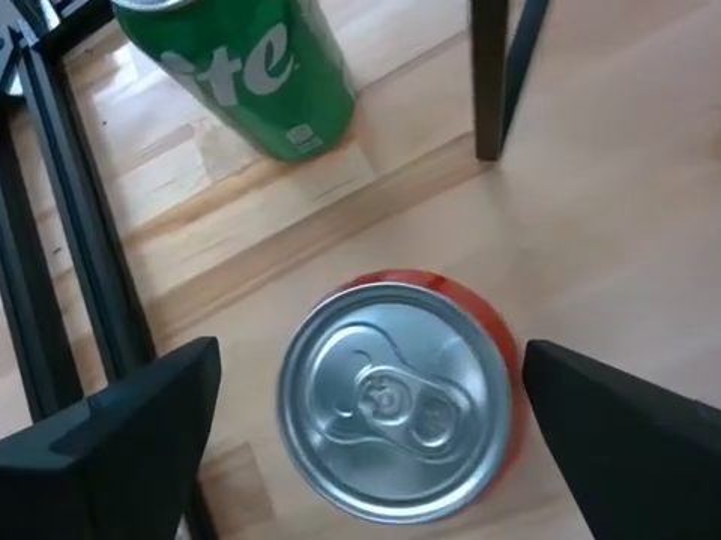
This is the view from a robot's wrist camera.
Question: From the viewpoint of this shot, is point 29,224 under 660 mm away?
[A] Yes
[B] No
Answer: A

Question: From where the camera sits, does point 601,386 lie nearer than point 460,71?
[A] No
[B] Yes
Answer: B

Question: Quick one: point 20,291 nearer the lens than point 597,417?
[A] No
[B] Yes
Answer: A

Question: nearer the camera? point 199,401 or point 374,71
[A] point 199,401
[B] point 374,71
Answer: A

Question: Roughly how far is point 597,417 from point 20,291 in the actual scene?
[A] 299 mm
[B] 1399 mm
[C] 647 mm
[D] 3027 mm
Answer: A

Question: How far is point 601,386 located from point 199,401?
[A] 48 mm
[B] 71 mm
Answer: B

Question: Next, the distance between point 460,71 and point 29,224.
[A] 523 mm
[B] 260 mm
[C] 1051 mm
Answer: B

